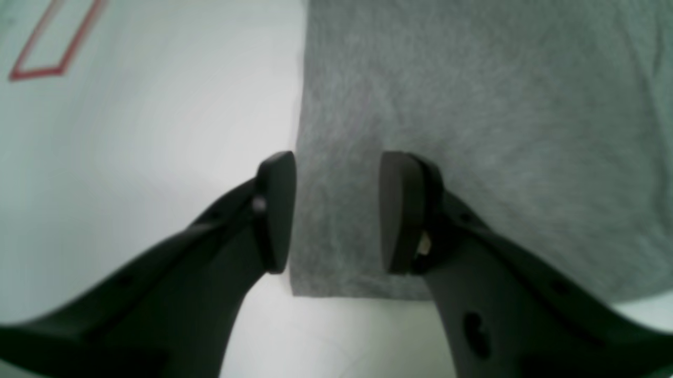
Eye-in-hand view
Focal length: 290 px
Question: Along the viewing direction, how far away is point [44, 190]?
Answer: about 23.9 cm

Question: How far from the camera would you say point [584, 161] is?
Answer: about 20.6 cm

Question: How far off is point [44, 190] from point [584, 161]?
Answer: about 43.1 cm

Question: What's the depth to point [69, 137]?
Answer: about 26.1 cm

Question: Point [205, 102] and point [448, 142]: distance?
Answer: about 21.6 cm

Question: How distant is point [577, 30] from point [339, 287]?
Answer: about 30.9 cm

Question: Checking: how far is point [448, 142] from my camera right now?
Answer: about 22.2 cm

